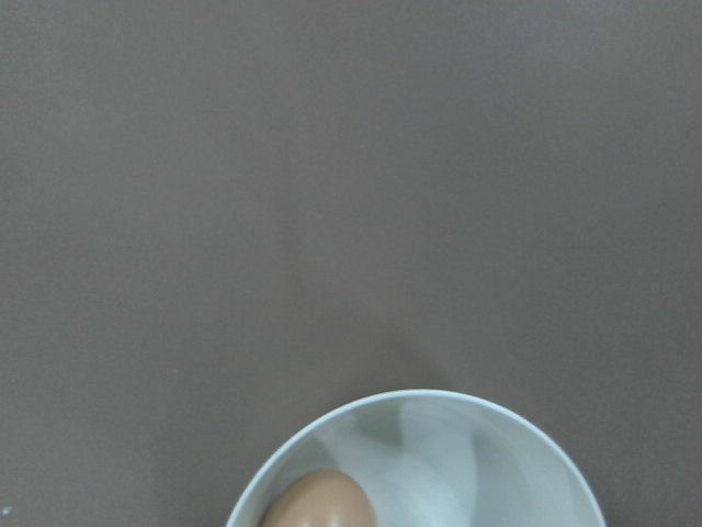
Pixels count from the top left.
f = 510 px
Query: what is distance of the egg near 320,502 to the camera
A: 17.2 centimeters
B: 25.6 centimeters
Result: A
Query: Guess how far the spot at pixel 215,478 is from the lens.
A: 11.6 centimeters
B: 19.5 centimeters
C: 32.6 centimeters
Result: B
Query: Checking: how far is the spot at pixel 376,32 from my camera right now?
A: 10.3 centimeters
B: 20.7 centimeters
Result: B
Query: Range to the bowl near 483,440?
A: 19.2 centimeters
B: 32.6 centimeters
C: 55.3 centimeters
Result: A
Query: I want to know how far the spot at pixel 170,125 is from the camera.
A: 41.7 centimeters
B: 86.8 centimeters
C: 20.0 centimeters
Result: C
Query: please estimate depth for the spot at pixel 634,477
A: 10.6 centimeters
B: 20.3 centimeters
C: 39.0 centimeters
D: 75.0 centimeters
Result: B
